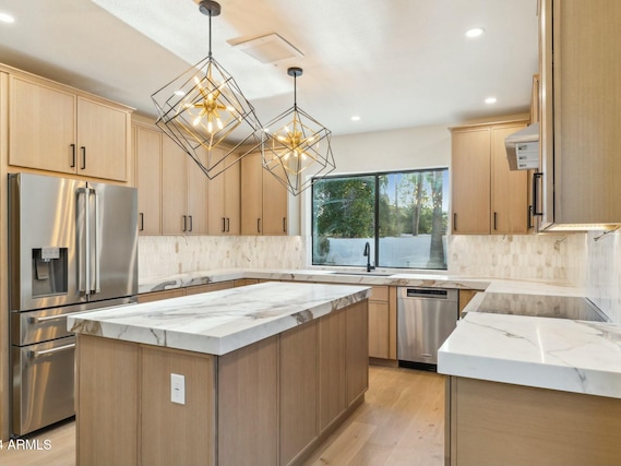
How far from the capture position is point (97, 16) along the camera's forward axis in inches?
93.1

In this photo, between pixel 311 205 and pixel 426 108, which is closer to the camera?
pixel 426 108

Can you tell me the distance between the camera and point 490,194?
4.00 metres

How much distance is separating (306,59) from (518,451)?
263cm

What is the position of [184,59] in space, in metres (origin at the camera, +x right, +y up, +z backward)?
(-0.91, 1.26, -2.95)

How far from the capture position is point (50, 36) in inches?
102

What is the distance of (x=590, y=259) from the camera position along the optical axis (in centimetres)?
257

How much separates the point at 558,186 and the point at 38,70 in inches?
141

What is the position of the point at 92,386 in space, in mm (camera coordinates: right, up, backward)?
(-1021, -721, -1917)

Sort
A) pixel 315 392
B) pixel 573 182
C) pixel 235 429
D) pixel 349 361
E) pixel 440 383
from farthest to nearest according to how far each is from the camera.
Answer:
pixel 440 383
pixel 349 361
pixel 315 392
pixel 235 429
pixel 573 182

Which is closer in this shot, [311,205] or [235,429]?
[235,429]

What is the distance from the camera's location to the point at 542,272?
400cm

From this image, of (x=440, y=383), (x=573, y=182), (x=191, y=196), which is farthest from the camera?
(x=191, y=196)

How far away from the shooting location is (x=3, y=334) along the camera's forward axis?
8.85ft

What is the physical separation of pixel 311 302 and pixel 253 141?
368 cm

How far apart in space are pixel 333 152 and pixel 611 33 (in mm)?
4212

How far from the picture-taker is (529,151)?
6.48ft

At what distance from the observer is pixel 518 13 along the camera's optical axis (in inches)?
88.4

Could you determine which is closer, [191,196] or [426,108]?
[426,108]

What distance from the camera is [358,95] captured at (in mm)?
3622

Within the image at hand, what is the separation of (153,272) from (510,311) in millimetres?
3683

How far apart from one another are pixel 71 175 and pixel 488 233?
12.3 ft

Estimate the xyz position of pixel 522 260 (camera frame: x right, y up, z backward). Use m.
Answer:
(2.20, -0.28, -4.12)
